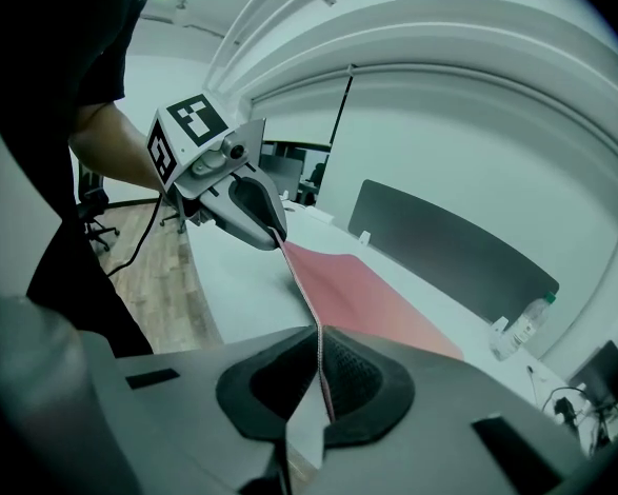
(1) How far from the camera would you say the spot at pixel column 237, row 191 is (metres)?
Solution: Looks like 0.208 metres.
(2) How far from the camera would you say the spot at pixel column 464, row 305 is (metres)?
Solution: Looks like 0.383 metres.
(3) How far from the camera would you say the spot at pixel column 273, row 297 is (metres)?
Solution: Looks like 0.307 metres.
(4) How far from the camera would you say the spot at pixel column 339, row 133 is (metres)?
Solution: Looks like 0.946 metres.
